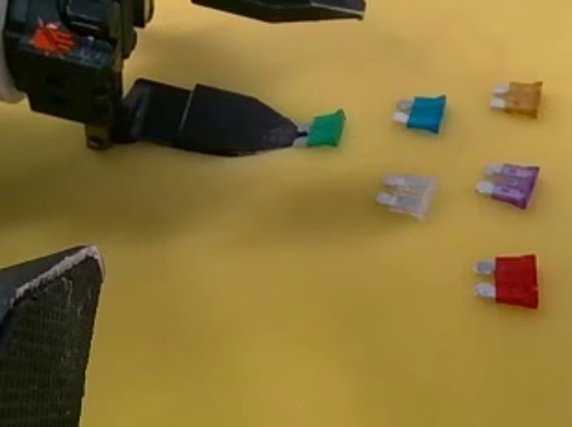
the spot at [341, 248] depth (from camera) (millimetres): 245
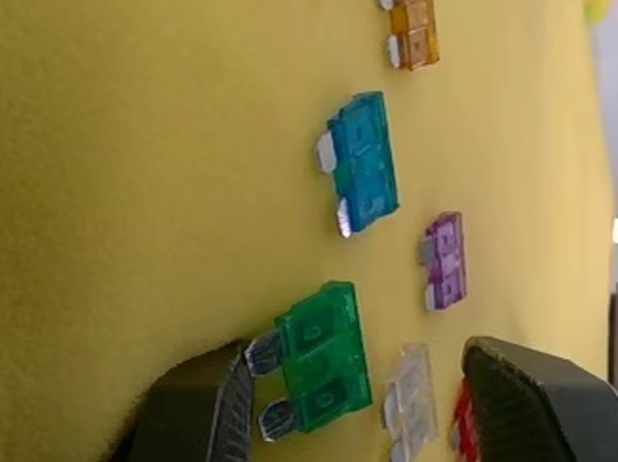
the spot at [153, 149] depth (from camera) (millimetres): 75
